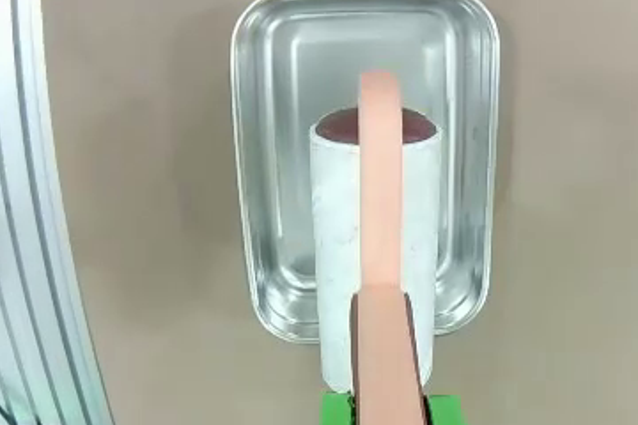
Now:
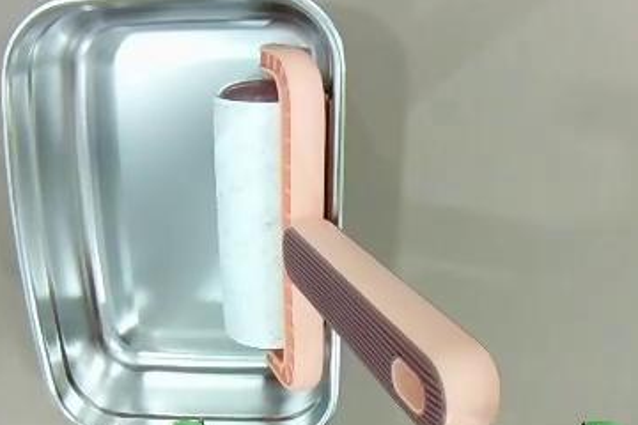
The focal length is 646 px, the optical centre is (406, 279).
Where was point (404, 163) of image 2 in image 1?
[519, 118]
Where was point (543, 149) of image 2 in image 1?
[617, 104]
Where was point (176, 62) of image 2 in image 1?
[345, 43]
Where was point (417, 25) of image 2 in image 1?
[526, 14]
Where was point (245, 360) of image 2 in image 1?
hidden
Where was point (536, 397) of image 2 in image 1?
[616, 300]
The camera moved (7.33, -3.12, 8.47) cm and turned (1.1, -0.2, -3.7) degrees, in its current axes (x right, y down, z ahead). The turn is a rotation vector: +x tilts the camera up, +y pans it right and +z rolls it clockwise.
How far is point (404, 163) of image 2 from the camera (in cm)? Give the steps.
Same point in image 1: (519, 118)
Lens distortion: small
With the camera's turn undone = (519, 118) rotated by (-1.1, 0.2, 3.7) degrees = (531, 139)
Disparity in x = 531 − 404 = 127 px
Pixels from centre = 531 − 406 = 125 px
Depth = (focal length × move right − pixels from centre × move ahead) / disparity = (646 × 7.33 − 125 × 8.47) / 127 = (4735.18 − 1058.75) / 127 = 3676.43 / 127 = 28.9 cm
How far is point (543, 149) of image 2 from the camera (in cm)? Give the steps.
Same point in image 1: (617, 104)
Lens distortion: too large to triangulate
Depth ≈ 28.4 cm
